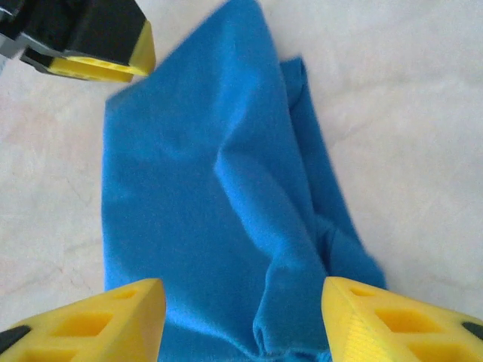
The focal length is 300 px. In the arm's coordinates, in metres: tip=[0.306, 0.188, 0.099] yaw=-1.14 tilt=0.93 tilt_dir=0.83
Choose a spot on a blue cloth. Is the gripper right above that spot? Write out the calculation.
Blue cloth: pixel (223, 207)
Where the gripper would land: (299, 294)
Error right in the image ≈ -0.049 m
Error up in the image ≈ 0.053 m
Image right, in the arm's axes = (cos(yaw), sin(yaw)) = (cos(-1.14), sin(-1.14)) = (0.418, -0.909)
Image up, in the arm's axes = (-sin(yaw), cos(yaw)) = (0.909, 0.418)
Move = error right · image right + error up · image up = -0.049 · (0.418, -0.909) + 0.053 · (0.909, 0.418) = (0.028, 0.067) m
Goal = tip + move = (0.306, 0.188) + (0.028, 0.067) = (0.334, 0.255) m
Distance to move = √(0.028² + 0.067²) = 0.073 m
Lined up (within 0.02 m)? 0.073 ≥ 0.02, so no
